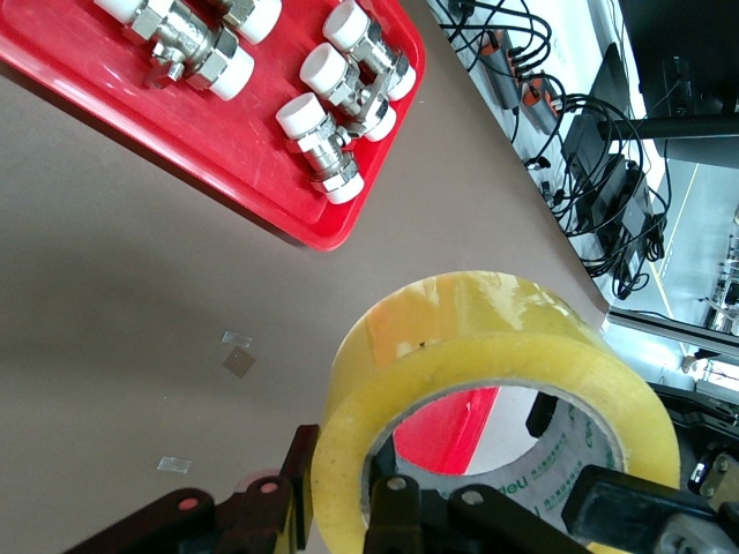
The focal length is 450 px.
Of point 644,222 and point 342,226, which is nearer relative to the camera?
point 342,226

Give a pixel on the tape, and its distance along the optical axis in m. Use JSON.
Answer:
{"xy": [485, 334], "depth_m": 0.115}

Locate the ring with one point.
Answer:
[462, 425]

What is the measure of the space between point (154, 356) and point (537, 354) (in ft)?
1.190

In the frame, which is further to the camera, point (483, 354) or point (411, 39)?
point (411, 39)

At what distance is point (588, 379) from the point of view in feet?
0.389

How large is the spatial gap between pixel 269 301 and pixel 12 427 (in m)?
0.225

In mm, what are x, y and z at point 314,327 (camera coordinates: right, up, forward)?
(-67, -51, 509)

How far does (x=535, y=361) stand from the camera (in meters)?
0.117

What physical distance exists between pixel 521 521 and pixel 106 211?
0.353 m

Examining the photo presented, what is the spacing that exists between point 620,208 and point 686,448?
89.4cm

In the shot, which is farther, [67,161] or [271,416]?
[271,416]

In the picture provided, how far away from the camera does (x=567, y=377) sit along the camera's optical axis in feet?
0.388

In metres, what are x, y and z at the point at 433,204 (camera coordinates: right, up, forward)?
(0.081, 0.104, 0.604)

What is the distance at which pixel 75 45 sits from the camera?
0.303 m

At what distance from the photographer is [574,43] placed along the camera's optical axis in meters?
0.788

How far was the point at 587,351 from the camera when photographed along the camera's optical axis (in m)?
0.116

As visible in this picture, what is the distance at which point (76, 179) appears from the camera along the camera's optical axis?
12.62 inches

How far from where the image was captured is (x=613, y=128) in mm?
896
